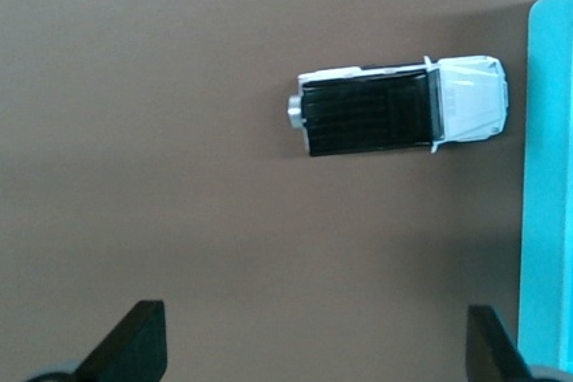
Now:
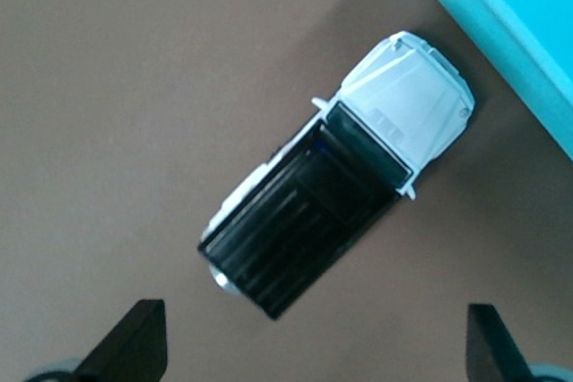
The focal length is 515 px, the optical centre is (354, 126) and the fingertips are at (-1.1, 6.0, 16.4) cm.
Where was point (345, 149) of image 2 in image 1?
[424, 97]
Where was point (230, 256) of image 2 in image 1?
[316, 103]
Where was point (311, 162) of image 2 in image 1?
[403, 89]
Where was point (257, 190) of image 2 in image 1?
[362, 80]
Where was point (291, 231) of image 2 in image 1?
[361, 116]
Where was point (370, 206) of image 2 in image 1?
[413, 137]
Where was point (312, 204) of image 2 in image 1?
[385, 111]
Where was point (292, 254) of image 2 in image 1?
[351, 128]
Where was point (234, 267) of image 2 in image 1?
[314, 111]
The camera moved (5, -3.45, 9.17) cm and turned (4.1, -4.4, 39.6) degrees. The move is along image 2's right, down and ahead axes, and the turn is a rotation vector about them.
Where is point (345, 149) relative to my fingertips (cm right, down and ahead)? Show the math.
Same point in image 1: (424, 97)
Lens distortion: small
Without the rotation = (424, 97) rotated by (-4.1, 4.4, -39.6) degrees = (439, 80)
Parallax in x = 439 - 345 = 94 px
Pixels from centre = 439 - 354 = 85 px
Depth = (focal length * move right - pixels from centre * move ahead) / parallax = (515 * 5 - 85 * 9.17) / 94 = (2575 - 779.45) / 94 = 1795.55 / 94 = 19.1 cm
Right of the camera = (x - centre x) * depth / focal length = (345 - 354) * 19.1 / 515 = -0.3 cm
Down from the camera = (y - centre y) * depth / focal length = (149 - 126) * 19.1 / 515 = 0.9 cm
Offset = (right, down, depth) - fingertips = (-0.3, 0.9, 19.1) - (-1.1, 6.0, 16.4) = (0.8, -5.1, 2.7) cm
Would closing now pinch that exact spot? no
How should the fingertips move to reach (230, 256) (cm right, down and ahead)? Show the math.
Same point in image 1: (316, 103)
Lens distortion: small
Without the rotation = (316, 103) rotated by (-4.1, 4.4, -39.6) degrees = (359, 153)
Parallax in x = 359 - 230 = 129 px
Pixels from centre = 359 - 354 = 5 px
Depth = (focal length * move right - pixels from centre * move ahead) / parallax = (515 * 5 - 5 * 9.17) / 129 = (2575 - 45.85) / 129 = 2529.15 / 129 = 19.6 cm
Right of the camera = (x - centre x) * depth / focal length = (230 - 354) * 19.6 / 515 = -4.7 cm
Down from the camera = (y - centre y) * depth / focal length = (256 - 126) * 19.6 / 515 = 4.9 cm
Offset = (right, down, depth) - fingertips = (-4.7, 4.9, 19.6) - (-1.1, 6.0, 16.4) = (-3.6, -1.1, 3.2) cm
Would closing now pinch that exact spot? no
